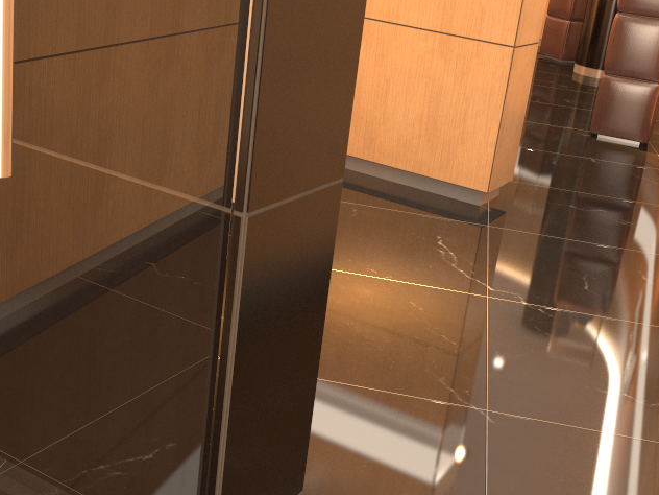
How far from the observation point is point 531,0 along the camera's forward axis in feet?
16.2

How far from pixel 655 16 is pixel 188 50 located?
6320mm

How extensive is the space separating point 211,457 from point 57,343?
0.80m

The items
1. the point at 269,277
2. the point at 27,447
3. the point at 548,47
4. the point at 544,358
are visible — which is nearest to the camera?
the point at 27,447

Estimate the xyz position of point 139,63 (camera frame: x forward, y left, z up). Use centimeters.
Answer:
(141, 29, 28)

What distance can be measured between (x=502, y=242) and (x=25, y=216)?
3768 mm

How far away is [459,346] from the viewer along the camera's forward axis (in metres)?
3.58

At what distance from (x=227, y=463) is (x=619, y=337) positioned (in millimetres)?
2241

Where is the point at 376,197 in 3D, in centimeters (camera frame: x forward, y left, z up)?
(523, -27, 28)

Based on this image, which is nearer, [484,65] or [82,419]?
[82,419]

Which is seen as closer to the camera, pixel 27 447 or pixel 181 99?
pixel 27 447

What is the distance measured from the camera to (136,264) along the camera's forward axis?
1549mm

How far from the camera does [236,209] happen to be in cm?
188

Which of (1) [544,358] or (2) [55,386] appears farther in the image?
(1) [544,358]

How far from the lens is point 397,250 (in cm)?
448

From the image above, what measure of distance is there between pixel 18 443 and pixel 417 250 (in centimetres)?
330

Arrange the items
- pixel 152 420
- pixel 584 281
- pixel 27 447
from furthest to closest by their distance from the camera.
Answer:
pixel 584 281 → pixel 152 420 → pixel 27 447

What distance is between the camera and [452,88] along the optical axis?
5.17 m

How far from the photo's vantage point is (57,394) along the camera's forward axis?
4.64 ft

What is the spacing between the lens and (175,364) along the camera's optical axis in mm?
1795

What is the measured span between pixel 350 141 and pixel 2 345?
4444 mm

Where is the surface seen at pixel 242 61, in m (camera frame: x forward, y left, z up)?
(1.75, 0.17, 0.36)

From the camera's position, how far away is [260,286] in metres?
2.01
